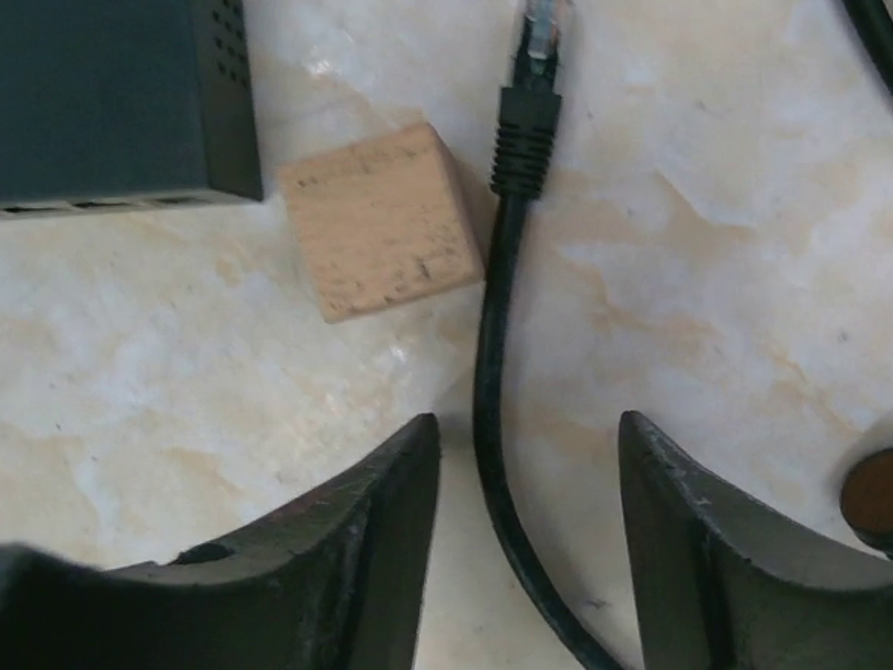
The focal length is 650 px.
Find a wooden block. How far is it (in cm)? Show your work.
Location: (370, 192)
Edges: (300, 247), (460, 198)
Size in pixels = √((460 − 300)² + (247 − 198)²) = 167 px
Real size ≈ 3.0 cm
Distance from the camera = focal length × real size ÷ size in pixels = 650 × 3.0 ÷ 167 = 11.7 cm
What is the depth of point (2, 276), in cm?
14.7
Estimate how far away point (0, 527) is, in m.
0.153
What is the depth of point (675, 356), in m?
0.151
